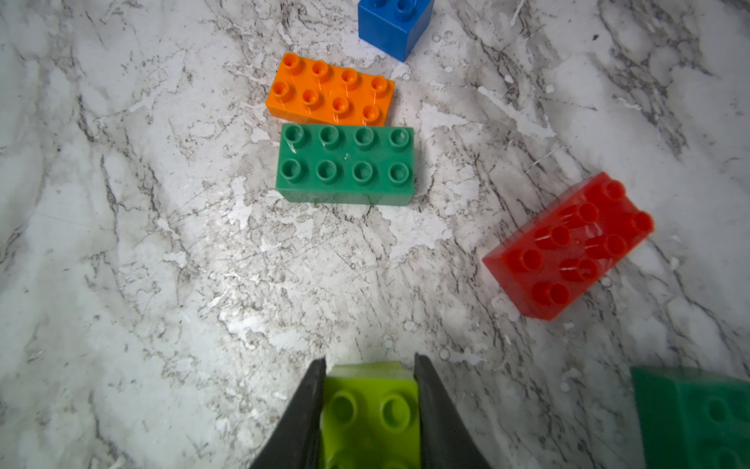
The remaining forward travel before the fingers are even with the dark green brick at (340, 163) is 2 in.
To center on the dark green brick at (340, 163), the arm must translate left.
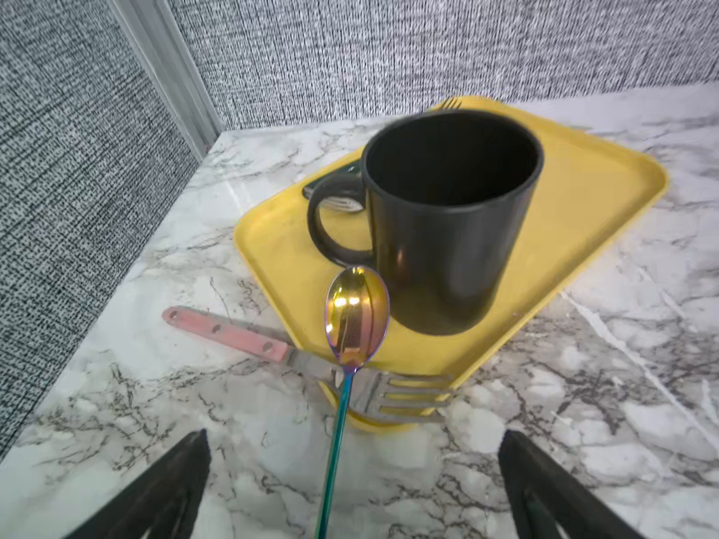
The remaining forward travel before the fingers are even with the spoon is 3 in.
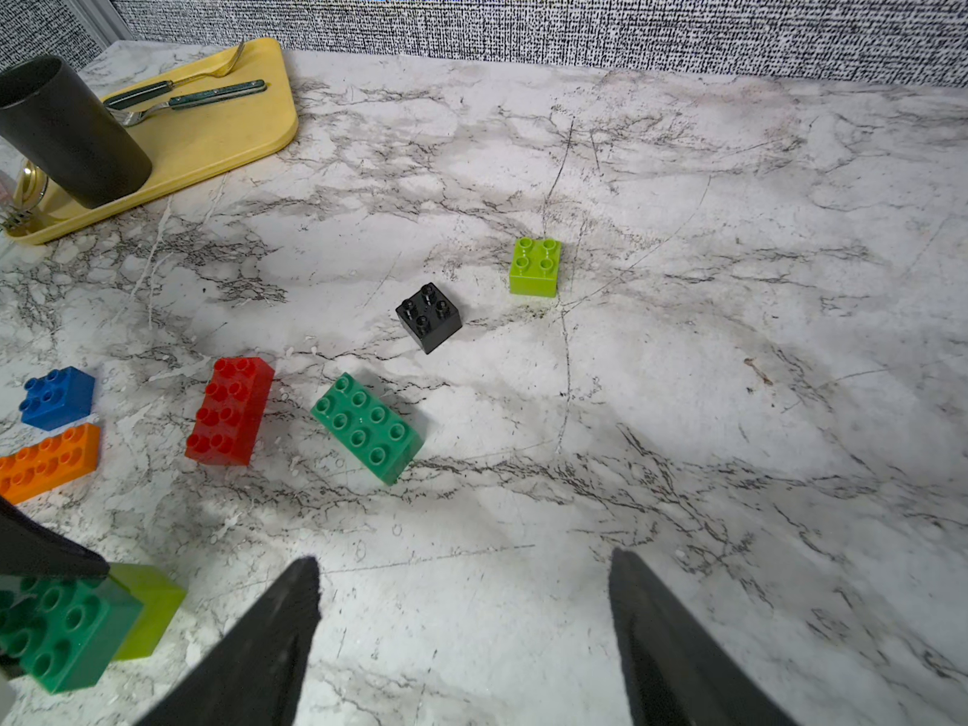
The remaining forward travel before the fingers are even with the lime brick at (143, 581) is 3 in.
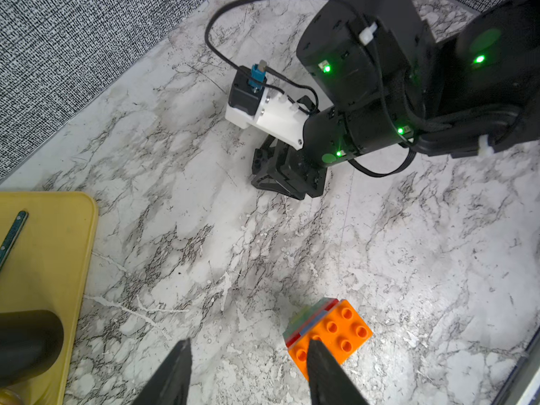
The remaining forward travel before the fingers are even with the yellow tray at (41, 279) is 8 in.
